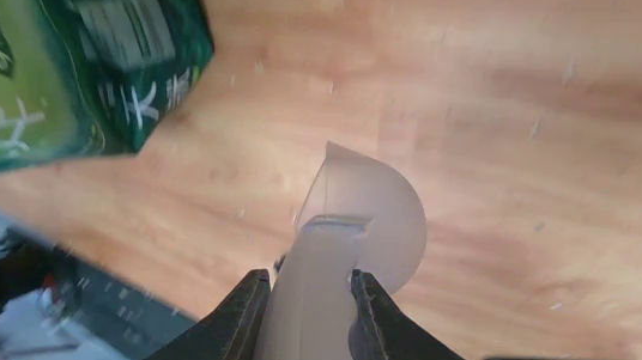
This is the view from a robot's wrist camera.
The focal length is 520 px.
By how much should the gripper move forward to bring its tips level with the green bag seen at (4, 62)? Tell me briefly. About 0.159 m along the axis.
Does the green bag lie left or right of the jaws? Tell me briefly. Left, I think.
